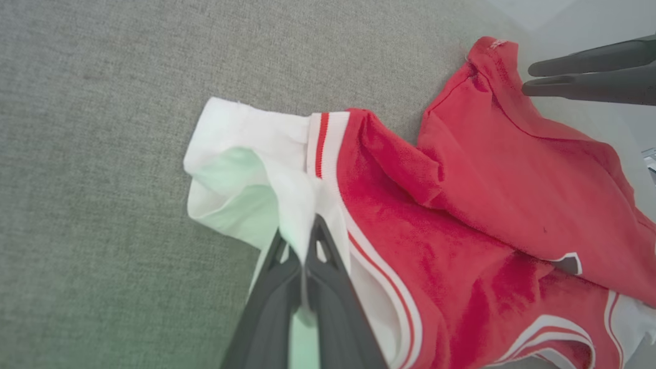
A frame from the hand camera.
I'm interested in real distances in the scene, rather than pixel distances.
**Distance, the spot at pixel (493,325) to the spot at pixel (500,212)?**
2.4 in.

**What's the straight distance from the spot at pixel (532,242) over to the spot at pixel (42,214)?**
9.6 in.

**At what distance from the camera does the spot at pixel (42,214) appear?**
3.9 in.

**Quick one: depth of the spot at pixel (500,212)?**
7.2 in.

